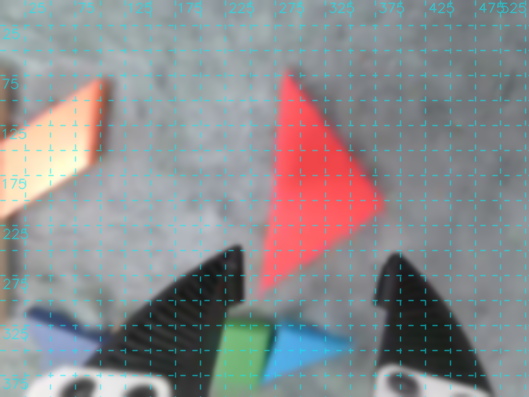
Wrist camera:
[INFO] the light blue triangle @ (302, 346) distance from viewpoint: 18 centimetres
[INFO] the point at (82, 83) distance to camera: 15 centimetres
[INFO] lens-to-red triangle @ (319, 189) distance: 16 centimetres
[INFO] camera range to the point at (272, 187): 16 centimetres
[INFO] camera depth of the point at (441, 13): 14 centimetres
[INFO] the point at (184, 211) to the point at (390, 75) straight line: 10 centimetres
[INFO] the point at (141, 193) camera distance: 17 centimetres
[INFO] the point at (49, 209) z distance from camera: 17 centimetres
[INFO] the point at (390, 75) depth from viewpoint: 15 centimetres
